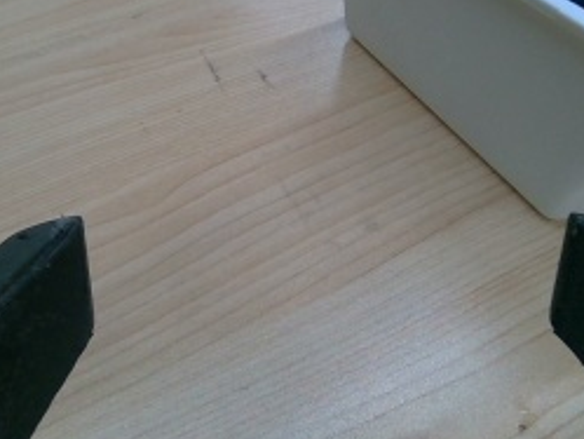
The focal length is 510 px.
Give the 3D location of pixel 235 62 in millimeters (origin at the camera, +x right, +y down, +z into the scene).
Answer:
(-30, -83, 265)

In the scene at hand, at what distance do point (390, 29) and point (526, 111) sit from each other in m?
0.080

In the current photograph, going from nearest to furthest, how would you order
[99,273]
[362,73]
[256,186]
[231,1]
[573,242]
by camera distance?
1. [573,242]
2. [99,273]
3. [256,186]
4. [362,73]
5. [231,1]

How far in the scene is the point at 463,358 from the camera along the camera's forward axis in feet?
0.554

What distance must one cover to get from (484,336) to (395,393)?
0.036 m

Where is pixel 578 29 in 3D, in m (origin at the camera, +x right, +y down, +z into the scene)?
(0.074, -0.049, 0.133)

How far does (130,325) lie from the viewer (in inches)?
7.15

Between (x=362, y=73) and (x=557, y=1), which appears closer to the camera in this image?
(x=557, y=1)

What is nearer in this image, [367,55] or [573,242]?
[573,242]

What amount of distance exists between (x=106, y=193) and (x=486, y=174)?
0.526 feet

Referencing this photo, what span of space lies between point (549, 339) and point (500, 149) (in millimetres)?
71

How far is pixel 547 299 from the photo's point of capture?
17.9 centimetres

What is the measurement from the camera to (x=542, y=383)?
16.3cm

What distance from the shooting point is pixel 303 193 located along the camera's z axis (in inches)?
8.33

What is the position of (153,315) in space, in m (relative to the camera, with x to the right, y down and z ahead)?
(-0.051, 0.035, 0.184)

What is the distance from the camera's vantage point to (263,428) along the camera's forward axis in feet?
0.523

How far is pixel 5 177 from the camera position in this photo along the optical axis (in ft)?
0.741

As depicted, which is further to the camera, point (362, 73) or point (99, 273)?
point (362, 73)

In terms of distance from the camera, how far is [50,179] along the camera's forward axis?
0.735ft

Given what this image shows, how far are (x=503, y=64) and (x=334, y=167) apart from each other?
0.076 meters

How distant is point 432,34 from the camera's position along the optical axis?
0.198 meters

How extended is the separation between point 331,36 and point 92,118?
13.2cm

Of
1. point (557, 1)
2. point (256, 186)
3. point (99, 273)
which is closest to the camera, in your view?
point (557, 1)
